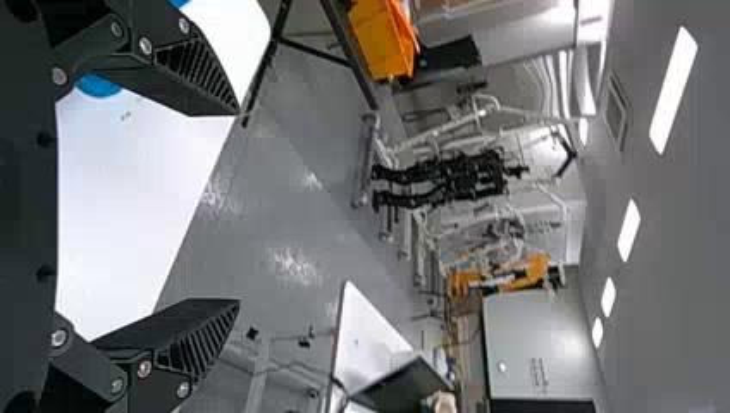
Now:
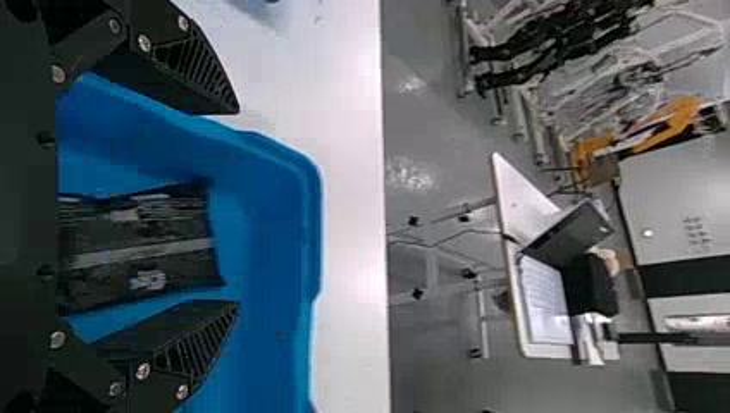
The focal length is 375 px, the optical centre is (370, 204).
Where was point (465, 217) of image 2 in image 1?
[306, 343]
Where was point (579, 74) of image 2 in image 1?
[463, 213]
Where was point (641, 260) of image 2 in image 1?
[493, 393]
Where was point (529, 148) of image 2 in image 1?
[409, 269]
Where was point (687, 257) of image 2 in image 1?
[529, 397]
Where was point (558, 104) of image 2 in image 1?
[443, 233]
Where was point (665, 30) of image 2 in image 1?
[530, 196]
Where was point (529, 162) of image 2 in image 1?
[407, 282]
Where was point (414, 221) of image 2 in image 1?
[253, 333]
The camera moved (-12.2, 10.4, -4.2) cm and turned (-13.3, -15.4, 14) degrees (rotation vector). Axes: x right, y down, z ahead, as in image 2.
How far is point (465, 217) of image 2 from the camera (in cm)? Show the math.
Same point in image 1: (306, 343)
Lens distortion: small
With the camera's turn undone = (306, 343) rotated by (13.3, 15.4, -14) degrees = (431, 249)
Parallax in x = 431 - 465 = -34 px
Pixels from centre = 431 - 370 = 61 px
Depth = (focal length · move right - pixels from centre · move ahead) / parallax = (375 · (-12.2) - 61 · (-4.2)) / (-34) = (-4575 - (-256.2)) / (-34) = -4318.8 / (-34) = 127.0 cm
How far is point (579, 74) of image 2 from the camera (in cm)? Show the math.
Same point in image 1: (463, 213)
Lens distortion: small
With the camera's turn undone = (463, 213) rotated by (13.3, 15.4, -14) degrees = (573, 81)
Parallax in y = 81 - 74 = 7 px, too small to triangulate
Depth ≈ 466.2 cm
